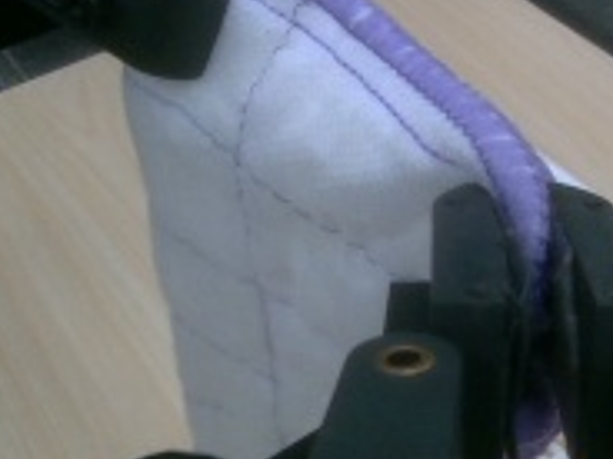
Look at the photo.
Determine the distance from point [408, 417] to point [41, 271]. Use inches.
16.9 inches

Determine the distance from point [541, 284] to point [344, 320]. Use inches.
2.0 inches

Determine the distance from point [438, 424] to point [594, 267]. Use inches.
1.2 inches

